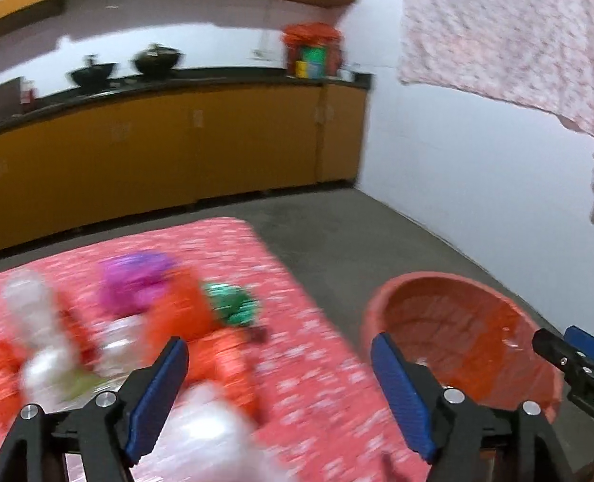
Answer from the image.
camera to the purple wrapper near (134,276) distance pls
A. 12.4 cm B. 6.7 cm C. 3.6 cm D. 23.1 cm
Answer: D.
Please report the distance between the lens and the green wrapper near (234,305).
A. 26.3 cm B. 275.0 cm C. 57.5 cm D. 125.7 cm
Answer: A.
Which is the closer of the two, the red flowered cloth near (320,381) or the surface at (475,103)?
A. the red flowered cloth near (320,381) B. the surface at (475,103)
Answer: A.
